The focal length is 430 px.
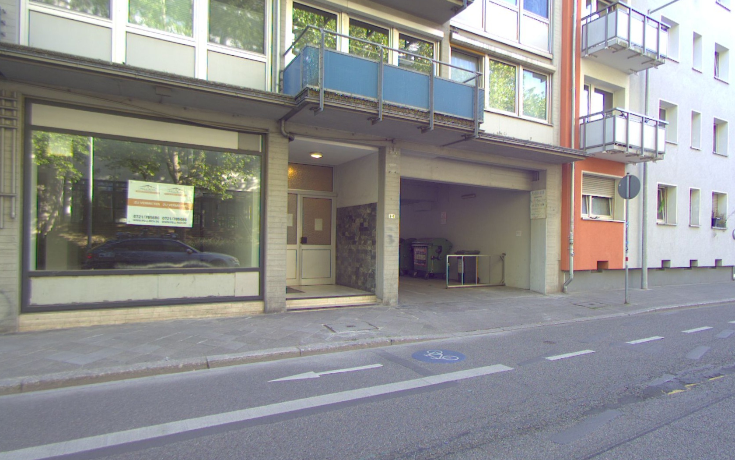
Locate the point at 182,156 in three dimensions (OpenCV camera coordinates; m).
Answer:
(-3.70, -1.42, 8.82)

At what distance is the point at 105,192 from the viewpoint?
17365 millimetres

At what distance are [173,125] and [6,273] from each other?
3220 mm

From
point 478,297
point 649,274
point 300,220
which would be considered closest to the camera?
point 478,297

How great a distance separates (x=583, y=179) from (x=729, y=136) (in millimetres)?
9161

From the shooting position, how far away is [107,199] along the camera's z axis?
62.7 feet

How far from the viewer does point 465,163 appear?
11253 mm

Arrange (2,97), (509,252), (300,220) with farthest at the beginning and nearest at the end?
(509,252) → (300,220) → (2,97)

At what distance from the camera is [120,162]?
1235 centimetres

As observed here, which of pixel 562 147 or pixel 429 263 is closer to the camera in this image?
pixel 562 147

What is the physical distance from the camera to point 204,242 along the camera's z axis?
1494 centimetres

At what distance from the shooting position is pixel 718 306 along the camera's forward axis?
34.0 ft

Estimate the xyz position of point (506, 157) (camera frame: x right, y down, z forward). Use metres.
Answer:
(3.68, -1.82, 11.26)

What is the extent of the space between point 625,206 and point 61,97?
575 inches

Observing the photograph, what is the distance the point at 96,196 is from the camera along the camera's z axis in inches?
745

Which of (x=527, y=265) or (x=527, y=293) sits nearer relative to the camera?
(x=527, y=293)

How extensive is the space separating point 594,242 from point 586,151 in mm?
2932

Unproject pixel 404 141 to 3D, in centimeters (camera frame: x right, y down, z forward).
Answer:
(83, -192, 971)

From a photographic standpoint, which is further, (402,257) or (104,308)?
(402,257)

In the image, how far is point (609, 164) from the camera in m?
13.1

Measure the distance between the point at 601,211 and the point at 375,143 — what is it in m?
8.42

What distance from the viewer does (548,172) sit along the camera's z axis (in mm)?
12038

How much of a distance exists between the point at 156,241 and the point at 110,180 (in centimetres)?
406
